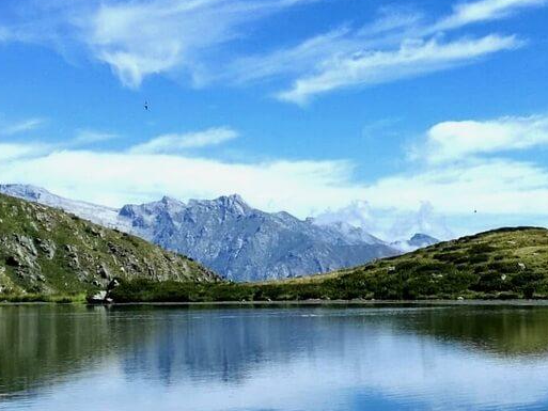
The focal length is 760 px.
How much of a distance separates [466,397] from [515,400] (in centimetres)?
261

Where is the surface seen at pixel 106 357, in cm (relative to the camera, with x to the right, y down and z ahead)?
(-1423, 1311, 6479)

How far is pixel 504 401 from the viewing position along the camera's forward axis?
37.1m

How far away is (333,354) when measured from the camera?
6184cm

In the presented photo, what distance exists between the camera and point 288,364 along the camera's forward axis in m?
56.3

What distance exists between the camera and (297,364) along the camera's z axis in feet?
184

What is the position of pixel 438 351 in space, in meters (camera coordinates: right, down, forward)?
(13.77, 12.36, 62.19)

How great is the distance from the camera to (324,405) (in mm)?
37940

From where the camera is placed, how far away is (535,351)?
198 ft

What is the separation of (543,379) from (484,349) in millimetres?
18414

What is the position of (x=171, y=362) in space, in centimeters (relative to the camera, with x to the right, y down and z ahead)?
(-806, 1256, 5976)

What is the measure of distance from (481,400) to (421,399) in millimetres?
3057

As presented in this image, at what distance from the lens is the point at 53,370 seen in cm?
5556

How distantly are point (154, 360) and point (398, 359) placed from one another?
64.8ft

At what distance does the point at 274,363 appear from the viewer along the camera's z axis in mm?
57380

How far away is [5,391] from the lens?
150 feet
